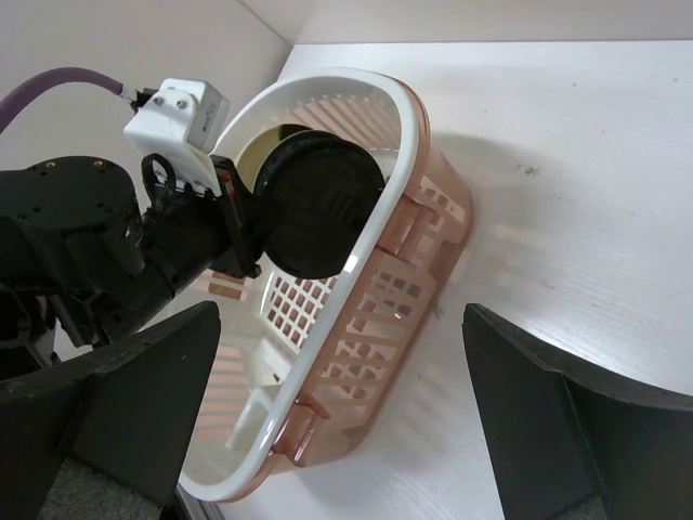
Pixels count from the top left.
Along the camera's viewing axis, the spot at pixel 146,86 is 70.7cm out.
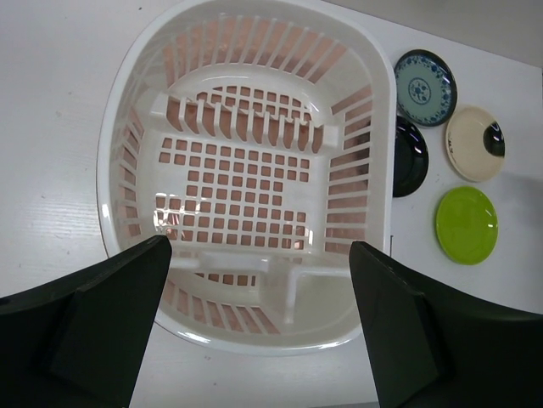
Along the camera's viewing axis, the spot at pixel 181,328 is 32.5cm out.
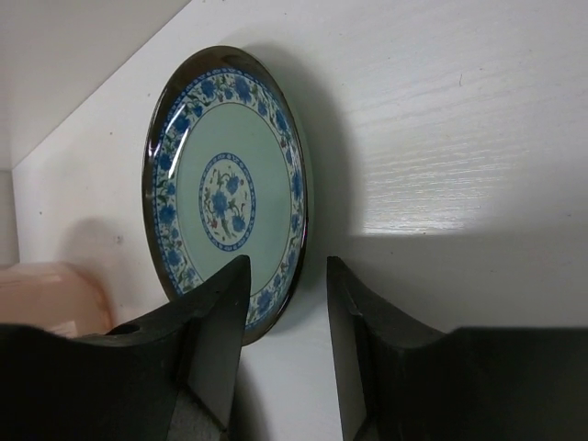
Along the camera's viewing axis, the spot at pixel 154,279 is 27.6cm out.
